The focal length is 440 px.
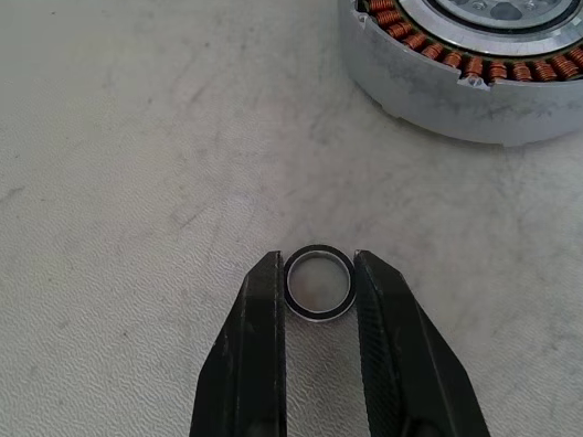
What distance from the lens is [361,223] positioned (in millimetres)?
119

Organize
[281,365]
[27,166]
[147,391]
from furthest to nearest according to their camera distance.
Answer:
[27,166] → [147,391] → [281,365]

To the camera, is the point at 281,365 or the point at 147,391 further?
the point at 147,391

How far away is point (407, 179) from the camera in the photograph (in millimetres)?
125

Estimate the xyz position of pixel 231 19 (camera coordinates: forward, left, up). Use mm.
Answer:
(155, 22, 73)

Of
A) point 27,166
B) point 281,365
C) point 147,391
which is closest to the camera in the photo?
point 281,365

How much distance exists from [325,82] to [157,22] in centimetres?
6.8

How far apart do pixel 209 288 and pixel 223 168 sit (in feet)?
0.120

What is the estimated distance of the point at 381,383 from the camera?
0.075 metres

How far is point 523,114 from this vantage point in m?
0.113

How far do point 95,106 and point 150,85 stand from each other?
0.019 m

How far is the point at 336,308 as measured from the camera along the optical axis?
101 mm

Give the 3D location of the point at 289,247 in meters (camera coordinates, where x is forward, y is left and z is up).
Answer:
(0.117, 0.000, -0.008)

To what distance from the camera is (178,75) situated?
14.4 centimetres

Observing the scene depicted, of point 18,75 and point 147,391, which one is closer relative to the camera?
point 147,391

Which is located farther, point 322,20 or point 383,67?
point 322,20

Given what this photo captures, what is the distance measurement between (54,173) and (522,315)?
135mm

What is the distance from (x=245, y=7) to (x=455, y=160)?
0.307 feet

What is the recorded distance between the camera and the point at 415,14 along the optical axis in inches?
4.71

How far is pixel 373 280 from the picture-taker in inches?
3.37

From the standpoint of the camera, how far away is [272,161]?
0.129 m

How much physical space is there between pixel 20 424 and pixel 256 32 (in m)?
0.136

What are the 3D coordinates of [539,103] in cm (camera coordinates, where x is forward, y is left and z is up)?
(11.0, -6.2, 2.9)
